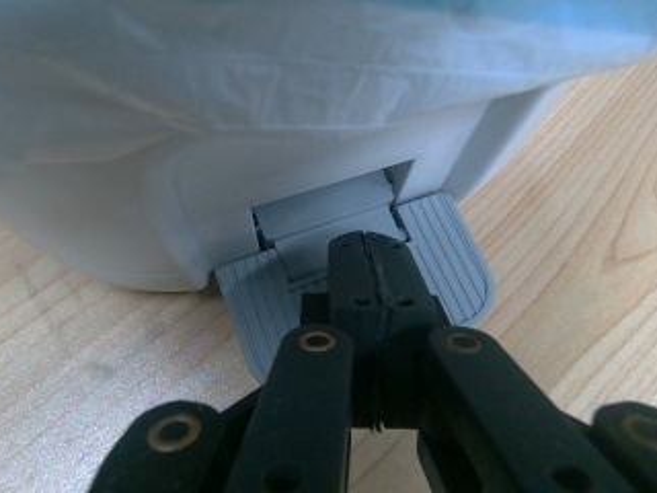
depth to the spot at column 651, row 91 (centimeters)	16.8
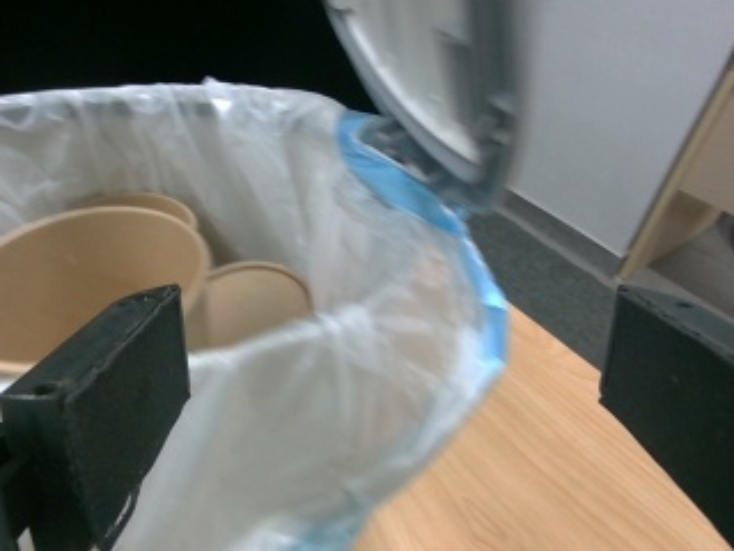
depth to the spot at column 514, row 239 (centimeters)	166.1
